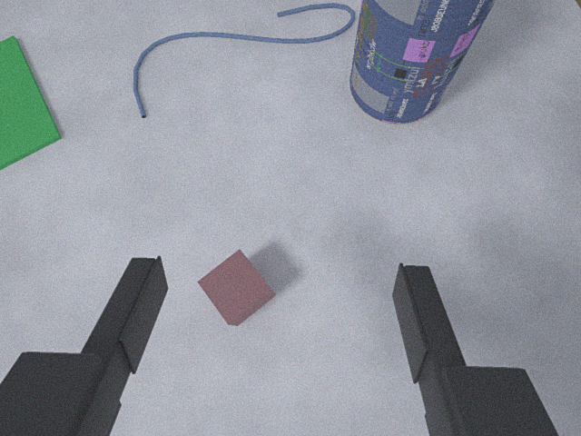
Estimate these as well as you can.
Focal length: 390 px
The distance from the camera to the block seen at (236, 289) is 22cm.
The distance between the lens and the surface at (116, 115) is 29cm.
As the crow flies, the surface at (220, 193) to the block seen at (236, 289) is 8cm.
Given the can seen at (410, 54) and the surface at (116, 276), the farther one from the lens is the surface at (116, 276).
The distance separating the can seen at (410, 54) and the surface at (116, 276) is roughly 22cm.
